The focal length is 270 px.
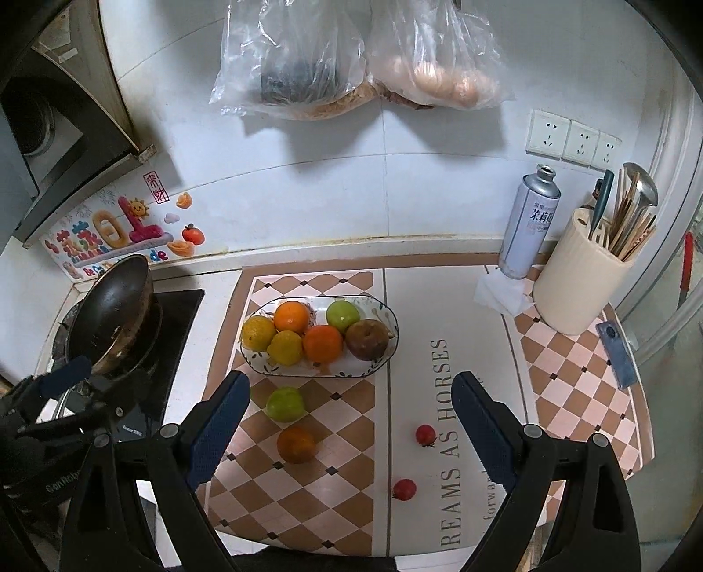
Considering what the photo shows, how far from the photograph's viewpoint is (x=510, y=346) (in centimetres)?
41.5

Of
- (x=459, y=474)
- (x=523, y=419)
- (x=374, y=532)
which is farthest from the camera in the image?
(x=523, y=419)

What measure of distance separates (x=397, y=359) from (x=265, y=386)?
0.227 m

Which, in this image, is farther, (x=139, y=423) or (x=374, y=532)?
(x=139, y=423)

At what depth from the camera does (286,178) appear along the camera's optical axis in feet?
1.467

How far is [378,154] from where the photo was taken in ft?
1.335

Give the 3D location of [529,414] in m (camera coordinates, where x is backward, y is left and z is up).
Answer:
(-0.337, -0.288, -0.184)

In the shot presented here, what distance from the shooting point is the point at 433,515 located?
0.274 metres

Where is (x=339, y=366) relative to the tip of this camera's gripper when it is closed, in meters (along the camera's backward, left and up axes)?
(-0.297, 0.018, -0.071)

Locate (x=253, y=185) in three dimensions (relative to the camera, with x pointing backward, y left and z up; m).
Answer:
(-0.455, 0.179, 0.213)

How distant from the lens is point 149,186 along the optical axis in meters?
0.426

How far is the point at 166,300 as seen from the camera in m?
0.585

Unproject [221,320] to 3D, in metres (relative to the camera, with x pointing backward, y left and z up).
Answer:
(-0.526, 0.269, -0.045)

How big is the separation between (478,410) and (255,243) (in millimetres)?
577

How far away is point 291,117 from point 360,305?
0.334 m

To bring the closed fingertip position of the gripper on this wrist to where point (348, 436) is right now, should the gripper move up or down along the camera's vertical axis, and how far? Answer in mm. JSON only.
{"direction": "down", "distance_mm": 166}

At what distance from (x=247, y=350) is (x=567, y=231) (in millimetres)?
592

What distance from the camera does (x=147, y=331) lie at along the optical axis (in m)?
0.433

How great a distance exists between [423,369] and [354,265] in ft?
0.876

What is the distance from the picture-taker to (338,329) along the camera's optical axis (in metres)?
0.433

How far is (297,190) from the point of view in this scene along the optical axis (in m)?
0.468

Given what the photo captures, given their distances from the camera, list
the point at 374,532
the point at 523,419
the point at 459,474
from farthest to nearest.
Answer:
the point at 523,419, the point at 459,474, the point at 374,532

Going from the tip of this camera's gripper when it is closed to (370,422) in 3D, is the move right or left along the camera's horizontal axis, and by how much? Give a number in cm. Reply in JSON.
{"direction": "right", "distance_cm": 3.0}

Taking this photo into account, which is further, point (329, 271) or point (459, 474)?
point (329, 271)

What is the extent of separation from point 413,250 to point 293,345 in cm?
32.3

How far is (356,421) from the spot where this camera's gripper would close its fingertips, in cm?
29.0

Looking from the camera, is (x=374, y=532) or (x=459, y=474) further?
(x=459, y=474)
